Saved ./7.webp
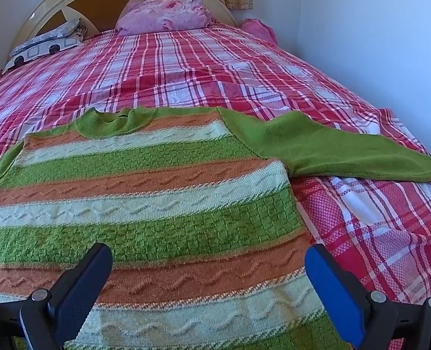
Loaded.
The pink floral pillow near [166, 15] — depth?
Somewhere near 110.2 centimeters.
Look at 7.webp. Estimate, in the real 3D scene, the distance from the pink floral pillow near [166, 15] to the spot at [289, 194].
Straight line: 134.0 centimeters.
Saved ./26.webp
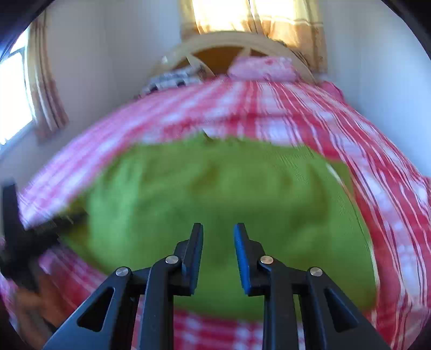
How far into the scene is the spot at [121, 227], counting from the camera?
About 17.0 centimeters from the camera.
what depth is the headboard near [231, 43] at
Around 116.5 centimeters.
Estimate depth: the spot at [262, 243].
Roughly 13.9 centimeters from the viewpoint.
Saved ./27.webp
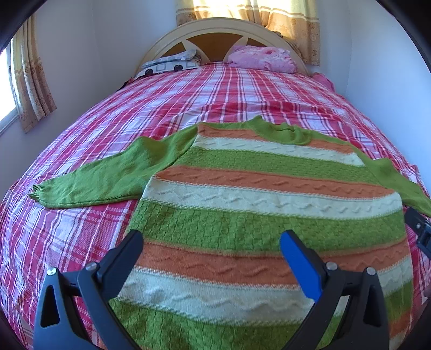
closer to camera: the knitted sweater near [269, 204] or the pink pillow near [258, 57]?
the knitted sweater
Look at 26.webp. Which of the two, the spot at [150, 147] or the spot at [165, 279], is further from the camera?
The farther one is the spot at [150, 147].
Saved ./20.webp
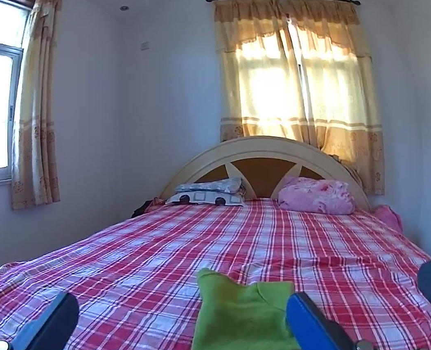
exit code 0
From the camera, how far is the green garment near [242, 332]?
It's 36.8 centimeters away.
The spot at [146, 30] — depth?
About 241.2 centimeters.
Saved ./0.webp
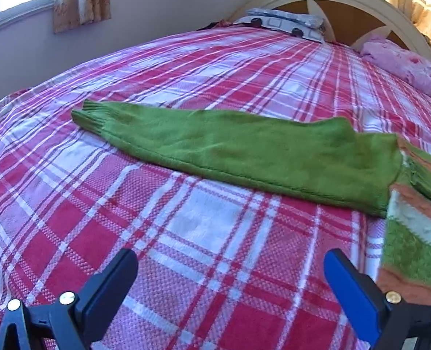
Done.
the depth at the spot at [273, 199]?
Roughly 18.1 centimeters from the viewpoint.
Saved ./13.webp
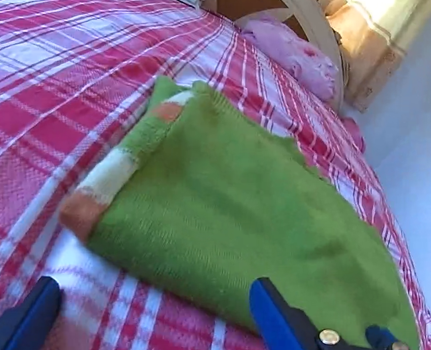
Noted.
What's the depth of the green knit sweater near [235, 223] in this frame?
It's 18.3 centimeters away.
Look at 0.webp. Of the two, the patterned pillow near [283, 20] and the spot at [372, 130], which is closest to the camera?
The spot at [372, 130], I think.
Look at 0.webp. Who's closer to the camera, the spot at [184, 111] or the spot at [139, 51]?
The spot at [184, 111] sits closer.
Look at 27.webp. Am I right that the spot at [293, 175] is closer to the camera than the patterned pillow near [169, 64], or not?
Yes.
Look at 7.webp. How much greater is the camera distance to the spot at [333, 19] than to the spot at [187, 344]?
Around 116.8 centimeters, I think.
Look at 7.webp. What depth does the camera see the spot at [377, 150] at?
That's 29.9 centimeters.
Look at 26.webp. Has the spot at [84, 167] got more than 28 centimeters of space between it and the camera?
Yes.
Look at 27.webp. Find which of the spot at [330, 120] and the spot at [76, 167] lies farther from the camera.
The spot at [330, 120], it's more distant.
